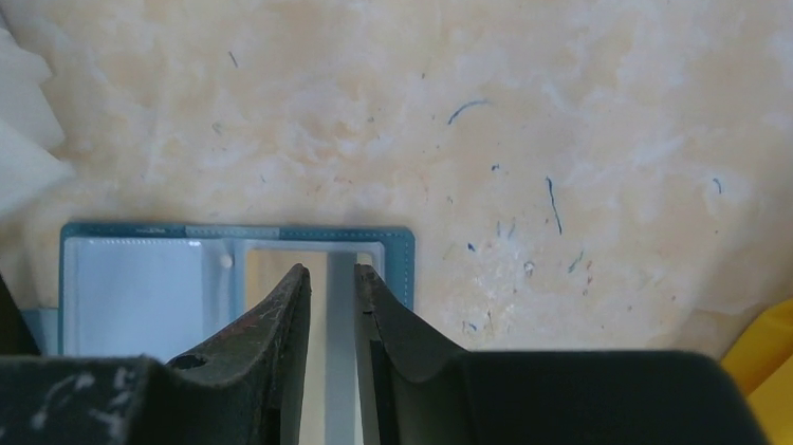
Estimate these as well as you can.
From the jaws, how far left or right is the yellow cloth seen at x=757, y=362? 16.5 centimetres to the right
Say the depth of the yellow cloth. 17.7 centimetres
